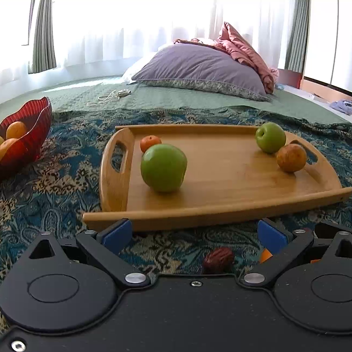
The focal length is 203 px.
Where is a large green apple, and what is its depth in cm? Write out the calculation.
Location: (164, 168)
Edge pixels: (160, 192), (167, 143)
Apparent span = √((167 - 160)² + (192 - 143)²) = 49 px
Actual span ≈ 5.7 cm
Distance from the camera = focal length · actual span / apparent span = 203 · 5.7 / 49 = 23.6 cm
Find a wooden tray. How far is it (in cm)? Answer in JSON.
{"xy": [224, 173], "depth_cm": 29.6}
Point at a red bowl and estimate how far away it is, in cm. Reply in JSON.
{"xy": [39, 119], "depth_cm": 25.4}
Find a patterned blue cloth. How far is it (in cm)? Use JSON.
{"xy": [48, 195], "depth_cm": 22.5}
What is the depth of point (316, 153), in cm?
32.5
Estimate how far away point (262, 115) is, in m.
0.588
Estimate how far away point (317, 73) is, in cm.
128.3
